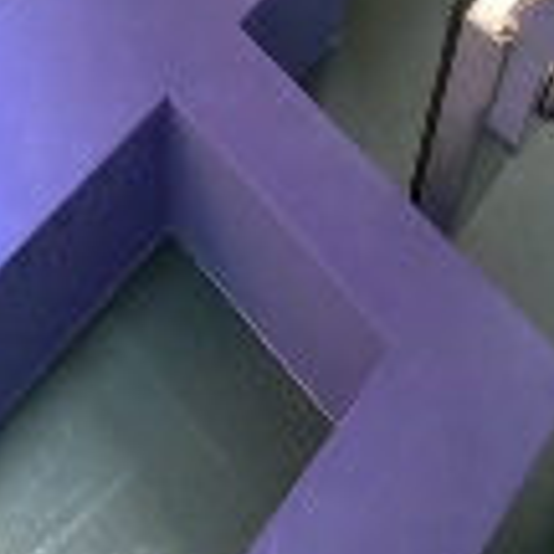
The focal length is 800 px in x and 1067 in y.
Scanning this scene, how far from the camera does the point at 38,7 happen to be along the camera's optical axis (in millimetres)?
121

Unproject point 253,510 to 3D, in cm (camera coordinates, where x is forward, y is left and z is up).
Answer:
(12.9, 0.4, -2.7)

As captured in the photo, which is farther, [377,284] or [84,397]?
[84,397]

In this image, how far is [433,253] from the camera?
4.47 inches

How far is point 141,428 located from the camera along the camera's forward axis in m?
0.13

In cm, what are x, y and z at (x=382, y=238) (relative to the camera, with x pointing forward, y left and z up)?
(11.3, -1.5, 0.4)

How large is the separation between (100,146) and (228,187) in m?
0.02

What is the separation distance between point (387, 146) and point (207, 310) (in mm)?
44

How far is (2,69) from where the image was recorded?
11.7cm

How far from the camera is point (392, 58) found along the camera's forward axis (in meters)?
0.16

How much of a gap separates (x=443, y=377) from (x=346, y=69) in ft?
0.22

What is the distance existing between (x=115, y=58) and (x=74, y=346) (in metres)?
0.04

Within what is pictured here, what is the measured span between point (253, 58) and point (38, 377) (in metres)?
0.05

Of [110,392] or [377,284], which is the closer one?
[377,284]

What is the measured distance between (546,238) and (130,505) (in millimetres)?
83

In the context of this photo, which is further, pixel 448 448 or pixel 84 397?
pixel 84 397

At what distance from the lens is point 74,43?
4.71 inches

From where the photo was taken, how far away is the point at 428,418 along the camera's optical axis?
10.4 cm

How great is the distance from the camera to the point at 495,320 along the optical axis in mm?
110

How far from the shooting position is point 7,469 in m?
0.13

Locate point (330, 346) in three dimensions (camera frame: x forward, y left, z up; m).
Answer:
(0.121, -0.008, -0.007)
